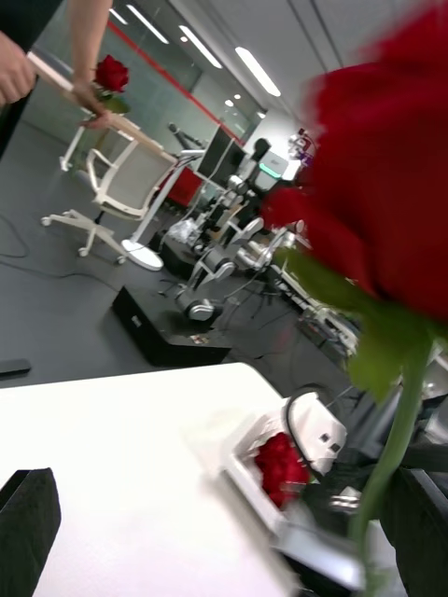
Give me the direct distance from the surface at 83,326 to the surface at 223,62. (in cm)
Just about 517.6 centimetres.

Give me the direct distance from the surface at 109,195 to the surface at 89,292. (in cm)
Just about 89.7 centimetres.

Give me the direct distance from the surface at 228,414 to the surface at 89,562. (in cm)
Just about 40.9 centimetres.

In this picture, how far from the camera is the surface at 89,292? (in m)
Roughly 2.512 metres.

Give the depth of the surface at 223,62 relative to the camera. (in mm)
Somewhere near 5562 millimetres.

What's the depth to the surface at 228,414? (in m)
Around 0.739 metres.

